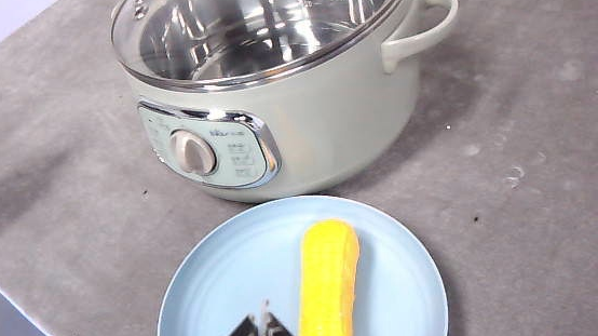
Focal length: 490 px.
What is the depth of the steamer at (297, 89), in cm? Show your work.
Physical span ≈ 22.1 cm
Endpoints: (133, 89), (418, 89)
Apparent span = 418 - 133 = 285 px
Distance from the camera = focal length * physical span / apparent span = 490 * 22.1 / 285 = 38.0 cm
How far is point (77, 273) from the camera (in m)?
0.434
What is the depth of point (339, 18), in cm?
45.9
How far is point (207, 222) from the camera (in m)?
0.433
